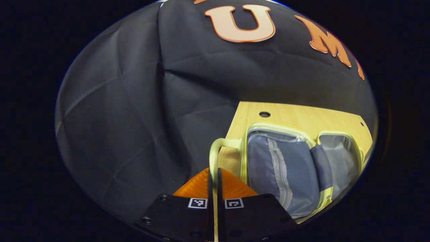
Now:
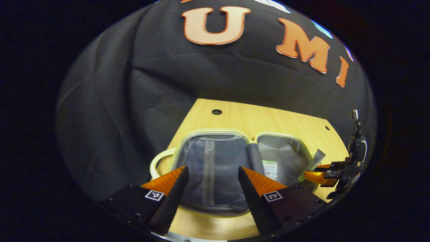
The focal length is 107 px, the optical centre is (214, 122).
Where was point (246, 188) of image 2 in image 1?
on the gripper
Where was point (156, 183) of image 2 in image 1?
on the gripper
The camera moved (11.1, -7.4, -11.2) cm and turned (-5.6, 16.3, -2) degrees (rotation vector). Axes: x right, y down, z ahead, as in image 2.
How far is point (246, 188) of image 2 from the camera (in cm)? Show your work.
In image 1: it moves with the camera, so can't triangulate
Depth by eye ≈ 9.7 cm
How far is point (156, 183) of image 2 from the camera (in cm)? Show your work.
In image 1: it moves with the camera, so can't triangulate
Depth by eye ≈ 9.3 cm
